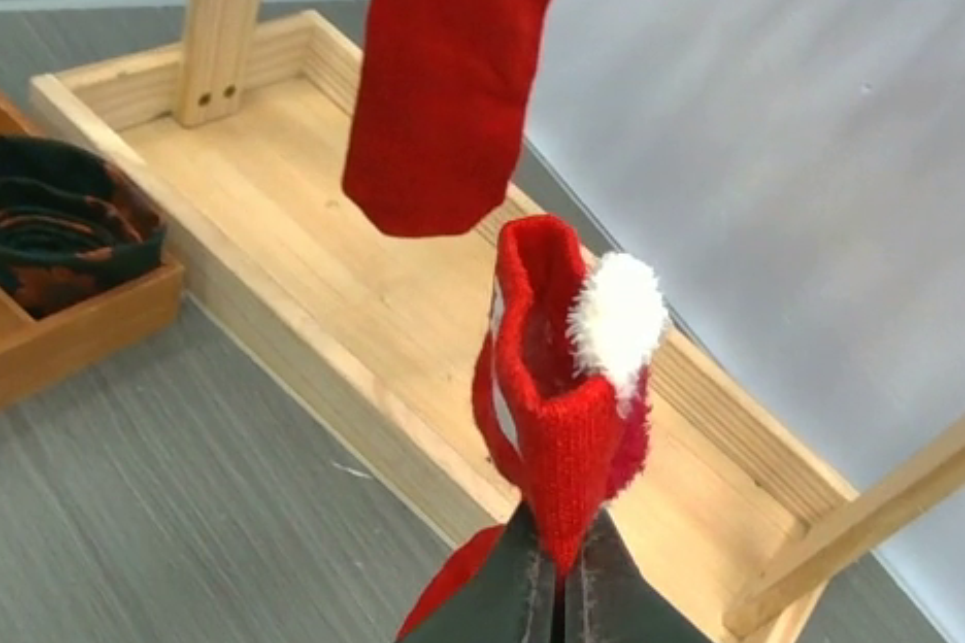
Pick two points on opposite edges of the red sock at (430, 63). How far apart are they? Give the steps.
Actual size ≈ 7.3 cm
Opposite edges: (365, 47), (531, 88)
Size in the image = √((531 - 365)² + (88 - 47)²) = 171 px
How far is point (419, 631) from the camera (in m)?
0.092
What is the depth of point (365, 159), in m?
0.390
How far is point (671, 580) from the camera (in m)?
0.591
